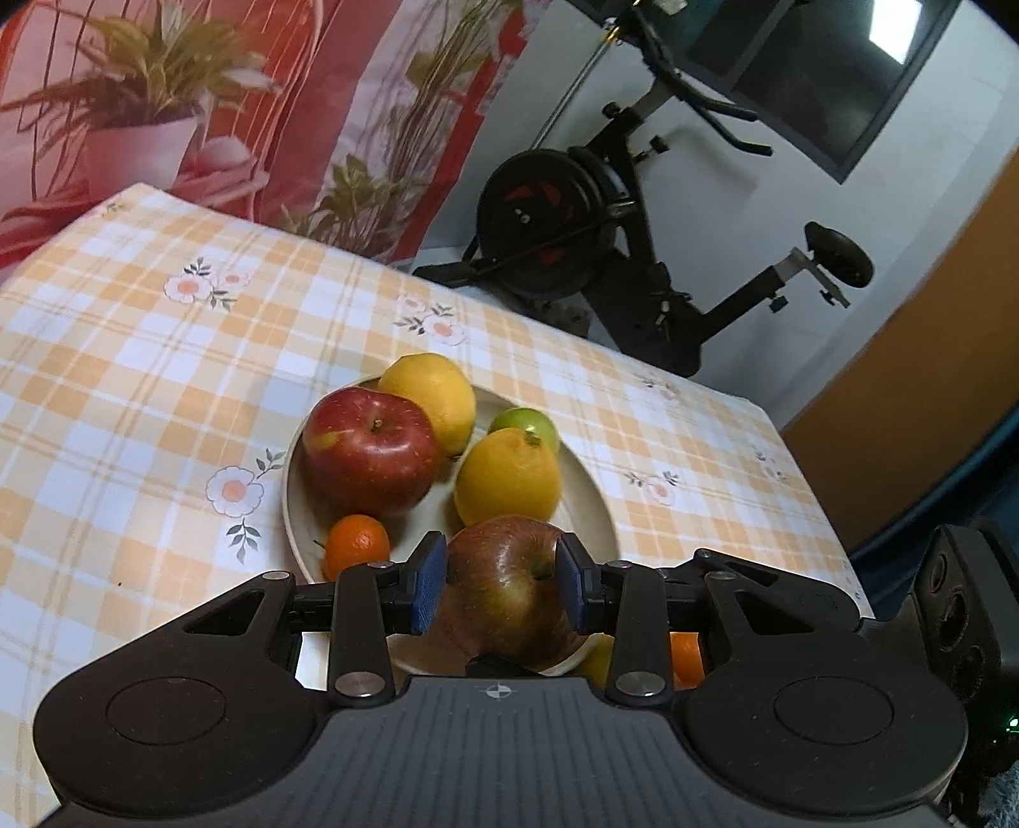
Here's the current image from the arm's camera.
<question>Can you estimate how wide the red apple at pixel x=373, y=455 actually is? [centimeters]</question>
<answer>6.5</answer>
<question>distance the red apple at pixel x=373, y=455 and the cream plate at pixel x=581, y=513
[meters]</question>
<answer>0.155</answer>
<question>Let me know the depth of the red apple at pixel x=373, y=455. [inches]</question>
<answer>7.9</answer>
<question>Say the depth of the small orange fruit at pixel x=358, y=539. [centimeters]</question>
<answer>19.3</answer>
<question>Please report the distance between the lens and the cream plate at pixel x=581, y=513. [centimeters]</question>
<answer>30.4</answer>
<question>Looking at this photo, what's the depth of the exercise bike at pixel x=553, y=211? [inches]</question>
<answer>49.9</answer>
